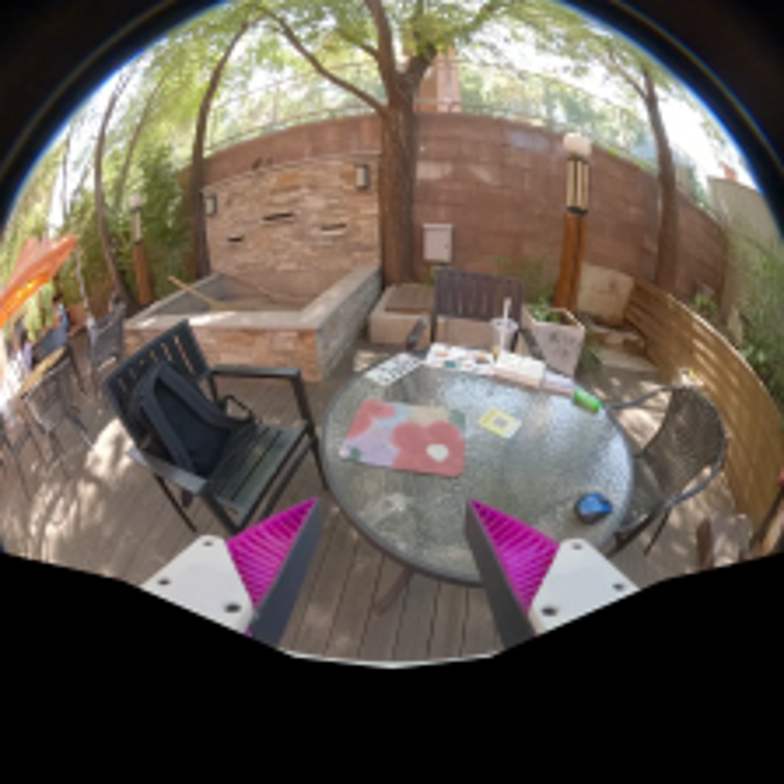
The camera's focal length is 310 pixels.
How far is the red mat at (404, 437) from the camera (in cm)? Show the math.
Physical size ~ 26.6 cm
Opposite edges: (346, 431), (465, 444)
Apparent size = sqrt((465 - 346)**2 + (444 - 431)**2) = 120 px
Distance from the camera = focal length * physical size / apparent size = 310 * 26.6 / 120 = 68.7 cm
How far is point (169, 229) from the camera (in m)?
2.727
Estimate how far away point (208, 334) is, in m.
2.096
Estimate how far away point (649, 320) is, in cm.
251.8
